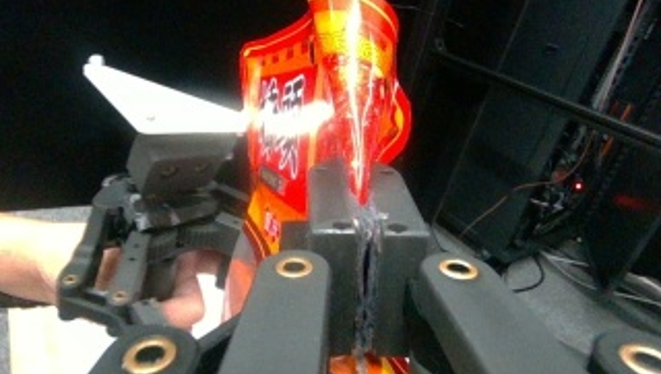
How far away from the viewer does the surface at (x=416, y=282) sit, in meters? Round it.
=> 0.08 meters
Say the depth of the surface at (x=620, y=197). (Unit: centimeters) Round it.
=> 181 centimeters
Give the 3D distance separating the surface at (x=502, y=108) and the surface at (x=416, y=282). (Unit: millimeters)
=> 1695 millimeters
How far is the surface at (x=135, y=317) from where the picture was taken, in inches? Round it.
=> 7 inches
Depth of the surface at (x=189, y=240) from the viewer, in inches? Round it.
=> 10 inches
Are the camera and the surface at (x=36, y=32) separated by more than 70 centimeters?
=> Yes
